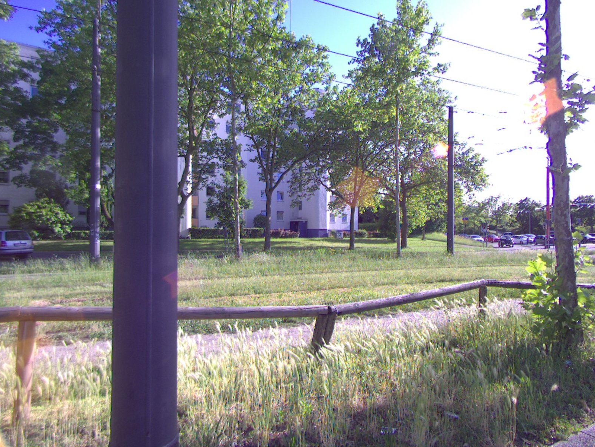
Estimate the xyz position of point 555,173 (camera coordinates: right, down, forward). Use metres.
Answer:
(3.02, -0.56, 4.35)

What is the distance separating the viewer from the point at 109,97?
1.82m

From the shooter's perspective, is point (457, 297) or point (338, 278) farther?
point (338, 278)

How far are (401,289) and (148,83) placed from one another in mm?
7480

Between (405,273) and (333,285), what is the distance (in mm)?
3240

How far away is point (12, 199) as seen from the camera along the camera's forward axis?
1371 inches

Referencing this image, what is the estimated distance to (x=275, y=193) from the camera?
2220 inches

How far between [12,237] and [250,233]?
28.3 meters

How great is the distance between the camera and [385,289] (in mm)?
8088

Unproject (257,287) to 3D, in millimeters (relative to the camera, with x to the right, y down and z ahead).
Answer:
(-910, 1402, 8370)

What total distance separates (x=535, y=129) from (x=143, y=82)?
4.81m

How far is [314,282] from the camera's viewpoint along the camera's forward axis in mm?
9127

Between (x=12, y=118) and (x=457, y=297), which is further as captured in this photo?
(x=12, y=118)

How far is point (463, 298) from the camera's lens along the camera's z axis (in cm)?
759

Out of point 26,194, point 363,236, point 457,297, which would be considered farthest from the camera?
point 363,236

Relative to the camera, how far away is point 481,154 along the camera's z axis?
32.1m

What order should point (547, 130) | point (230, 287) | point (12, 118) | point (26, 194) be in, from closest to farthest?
point (547, 130) → point (230, 287) → point (12, 118) → point (26, 194)

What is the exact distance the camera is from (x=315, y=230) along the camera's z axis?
51672mm

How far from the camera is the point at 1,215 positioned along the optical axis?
3429cm

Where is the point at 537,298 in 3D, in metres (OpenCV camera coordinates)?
(3.01, 0.91, 4.66)

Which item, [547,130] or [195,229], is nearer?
[547,130]

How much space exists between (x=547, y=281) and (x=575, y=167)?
1.31 m

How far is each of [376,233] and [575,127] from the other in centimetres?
5436
